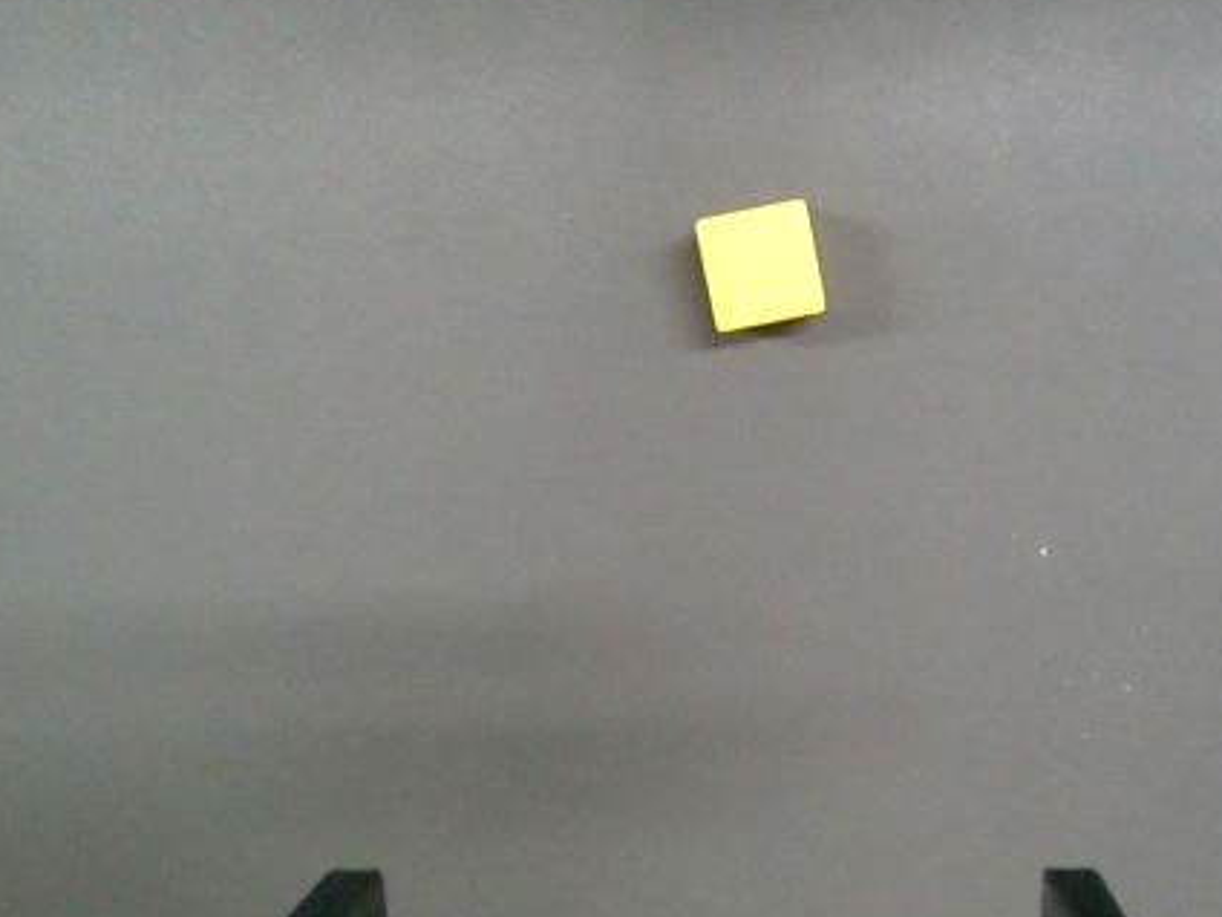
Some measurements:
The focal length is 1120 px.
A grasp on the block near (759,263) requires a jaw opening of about 53 mm.
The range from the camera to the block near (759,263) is 491 mm.
